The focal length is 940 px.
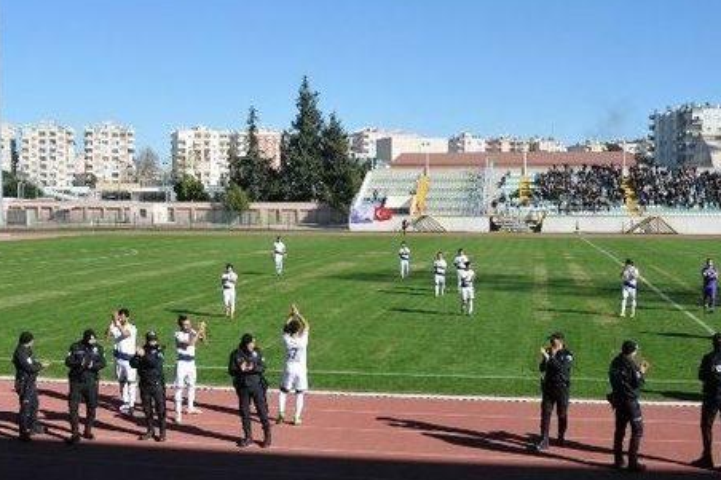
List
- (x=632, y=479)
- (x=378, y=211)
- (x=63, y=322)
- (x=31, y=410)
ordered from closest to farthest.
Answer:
(x=632, y=479) < (x=31, y=410) < (x=63, y=322) < (x=378, y=211)

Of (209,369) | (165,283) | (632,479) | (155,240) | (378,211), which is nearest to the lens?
(632,479)

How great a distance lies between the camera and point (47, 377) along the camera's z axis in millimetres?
18350

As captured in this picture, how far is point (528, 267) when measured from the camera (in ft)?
126

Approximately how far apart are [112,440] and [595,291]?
19.7 m

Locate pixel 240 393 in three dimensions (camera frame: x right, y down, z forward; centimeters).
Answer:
(-166, 212, 1304)

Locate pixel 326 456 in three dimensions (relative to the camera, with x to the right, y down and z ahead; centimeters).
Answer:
(-46, 293, 1268)

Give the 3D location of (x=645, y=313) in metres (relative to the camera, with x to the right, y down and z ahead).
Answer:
(7.65, 1.97, 25.01)

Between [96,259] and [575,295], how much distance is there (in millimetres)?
24757

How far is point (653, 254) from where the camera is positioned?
150 ft

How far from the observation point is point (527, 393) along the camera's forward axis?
53.3 ft

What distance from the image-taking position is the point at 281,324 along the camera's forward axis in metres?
23.7

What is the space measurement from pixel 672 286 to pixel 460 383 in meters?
17.0

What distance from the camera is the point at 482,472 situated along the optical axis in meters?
11.9

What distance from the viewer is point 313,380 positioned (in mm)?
17401

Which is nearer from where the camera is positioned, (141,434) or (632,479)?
(632,479)

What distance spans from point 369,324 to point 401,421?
9.09m

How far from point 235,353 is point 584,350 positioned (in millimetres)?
9532

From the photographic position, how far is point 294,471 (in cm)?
1205

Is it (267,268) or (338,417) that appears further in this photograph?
(267,268)

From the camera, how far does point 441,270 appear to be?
2865 centimetres

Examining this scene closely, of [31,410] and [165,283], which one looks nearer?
[31,410]

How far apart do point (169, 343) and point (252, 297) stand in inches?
314
